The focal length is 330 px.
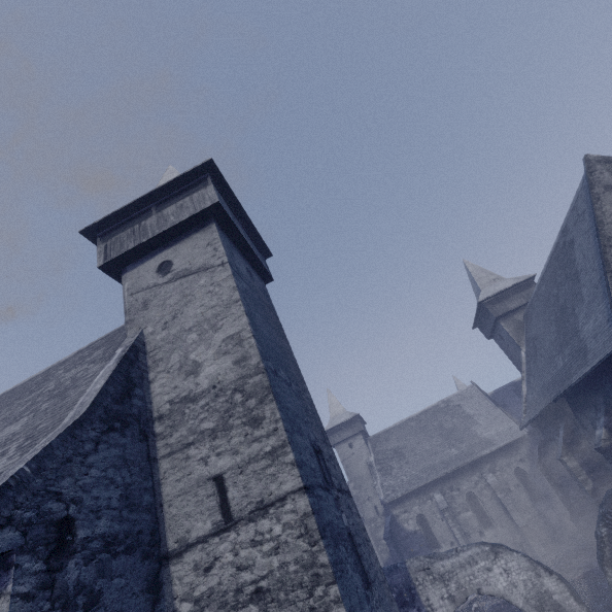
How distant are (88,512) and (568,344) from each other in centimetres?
1725

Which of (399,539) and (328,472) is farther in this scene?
(399,539)

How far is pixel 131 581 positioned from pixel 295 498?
2479mm

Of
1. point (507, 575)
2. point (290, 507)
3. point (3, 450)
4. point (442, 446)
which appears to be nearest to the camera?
point (290, 507)

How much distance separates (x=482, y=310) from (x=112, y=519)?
2586cm

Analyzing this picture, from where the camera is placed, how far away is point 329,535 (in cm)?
508

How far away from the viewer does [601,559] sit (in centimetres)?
872

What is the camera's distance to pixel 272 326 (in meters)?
9.30

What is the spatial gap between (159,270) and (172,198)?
7.85 feet

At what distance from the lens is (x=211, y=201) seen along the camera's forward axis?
905cm

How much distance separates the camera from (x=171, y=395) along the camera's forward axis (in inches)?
269

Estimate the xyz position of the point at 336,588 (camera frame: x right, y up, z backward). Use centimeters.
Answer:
(41, -384, -437)

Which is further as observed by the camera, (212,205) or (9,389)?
(9,389)

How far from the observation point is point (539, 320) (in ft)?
62.0

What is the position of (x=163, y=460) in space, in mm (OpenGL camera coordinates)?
(-2689, -2905, -6165)

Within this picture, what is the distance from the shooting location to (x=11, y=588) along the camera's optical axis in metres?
3.36

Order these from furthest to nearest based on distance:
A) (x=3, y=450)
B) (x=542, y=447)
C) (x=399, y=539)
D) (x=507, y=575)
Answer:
1. (x=399, y=539)
2. (x=542, y=447)
3. (x=507, y=575)
4. (x=3, y=450)

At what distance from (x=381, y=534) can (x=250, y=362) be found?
98.7 feet

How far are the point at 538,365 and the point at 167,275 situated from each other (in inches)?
783

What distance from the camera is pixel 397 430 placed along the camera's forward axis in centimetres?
3351

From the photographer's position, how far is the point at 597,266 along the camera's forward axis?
11.7 metres

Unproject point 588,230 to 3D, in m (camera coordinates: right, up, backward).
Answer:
(10.88, 2.90, -12.62)

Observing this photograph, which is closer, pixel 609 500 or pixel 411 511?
pixel 609 500
